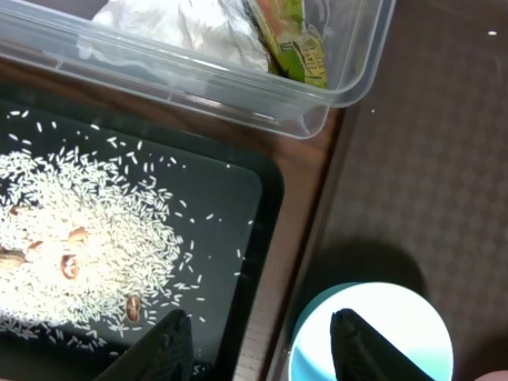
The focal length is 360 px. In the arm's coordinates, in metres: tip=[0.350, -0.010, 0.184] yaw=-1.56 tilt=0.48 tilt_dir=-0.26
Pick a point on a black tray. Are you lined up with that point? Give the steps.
Black tray: at (239, 238)
Going straight down, the gripper lands at: (223, 244)
Error right in the image: about 0.012 m
Error up in the image: about 0.005 m
Image right, in the arm's axes = (cos(yaw), sin(yaw)) = (cos(-1.56), sin(-1.56)) = (0.011, -1.000)
Image up, in the arm's axes = (-sin(yaw), cos(yaw)) = (1.000, 0.011)
Move = error right * image right + error up * image up = 0.012 * (0.011, -1.000) + 0.005 * (1.000, 0.011) = (0.005, -0.012) m
New position = tip + move = (0.350, -0.010) + (0.005, -0.012) = (0.355, -0.022) m
Length of the move = sqrt(0.005^2 + (-0.012)^2) = 0.013 m
Lined up (within 0.02 m)? 0.013 < 0.02, so yes
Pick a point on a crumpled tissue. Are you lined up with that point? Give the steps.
Crumpled tissue: at (179, 23)
Going straight down, the gripper lands at: (223, 244)
Error right in the image: about -0.035 m
Error up in the image: about 0.161 m
Image right, in the arm's axes = (cos(yaw), sin(yaw)) = (cos(-1.56), sin(-1.56)) = (0.011, -1.000)
Image up, in the arm's axes = (-sin(yaw), cos(yaw)) = (1.000, 0.011)
Move = error right * image right + error up * image up = -0.035 * (0.011, -1.000) + 0.161 * (1.000, 0.011) = (0.161, 0.037) m
New position = tip + move = (0.350, -0.010) + (0.161, 0.037) = (0.511, 0.027) m
Length of the move = sqrt(0.161^2 + 0.037^2) = 0.165 m
Lined up (within 0.02 m)? 0.165 >= 0.02, so no
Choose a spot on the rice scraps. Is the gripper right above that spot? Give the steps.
Rice scraps: at (46, 223)
Going straight down, the gripper lands at: (223, 244)
Error right in the image: about -0.133 m
Error up in the image: about 0.016 m
Image right, in the arm's axes = (cos(yaw), sin(yaw)) = (cos(-1.56), sin(-1.56)) = (0.011, -1.000)
Image up, in the arm's axes = (-sin(yaw), cos(yaw)) = (1.000, 0.011)
Move = error right * image right + error up * image up = -0.133 * (0.011, -1.000) + 0.016 * (1.000, 0.011) = (0.015, 0.133) m
New position = tip + move = (0.350, -0.010) + (0.015, 0.133) = (0.365, 0.123) m
Length of the move = sqrt(0.015^2 + 0.133^2) = 0.134 m
Lined up (within 0.02 m)? 0.134 >= 0.02, so no
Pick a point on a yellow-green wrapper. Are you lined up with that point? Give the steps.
Yellow-green wrapper: at (295, 46)
Going straight down, the gripper lands at: (223, 244)
Error right in the image: about 0.039 m
Error up in the image: about 0.131 m
Image right, in the arm's axes = (cos(yaw), sin(yaw)) = (cos(-1.56), sin(-1.56)) = (0.011, -1.000)
Image up, in the arm's axes = (-sin(yaw), cos(yaw)) = (1.000, 0.011)
Move = error right * image right + error up * image up = 0.039 * (0.011, -1.000) + 0.131 * (1.000, 0.011) = (0.131, -0.038) m
New position = tip + move = (0.350, -0.010) + (0.131, -0.038) = (0.481, -0.048) m
Length of the move = sqrt(0.131^2 + (-0.038)^2) = 0.136 m
Lined up (within 0.02 m)? 0.136 >= 0.02, so no
